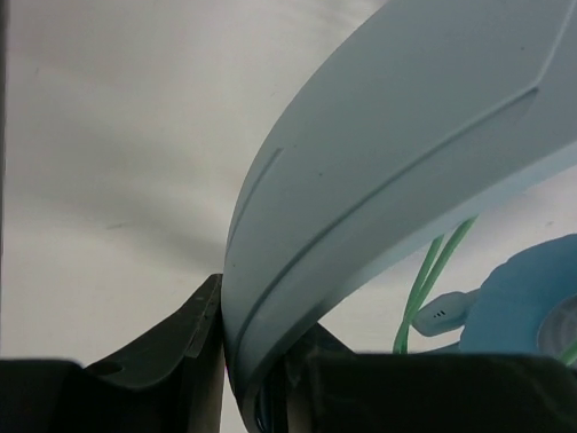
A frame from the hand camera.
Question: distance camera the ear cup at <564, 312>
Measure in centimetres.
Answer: 16.6 cm

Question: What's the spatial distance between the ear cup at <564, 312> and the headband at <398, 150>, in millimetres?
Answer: 134 mm

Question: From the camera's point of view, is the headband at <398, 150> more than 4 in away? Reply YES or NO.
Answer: NO

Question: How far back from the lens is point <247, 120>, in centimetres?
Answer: 20.2 cm

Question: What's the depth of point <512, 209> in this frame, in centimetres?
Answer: 25.5 cm

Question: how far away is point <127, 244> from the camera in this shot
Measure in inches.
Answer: 8.8 in

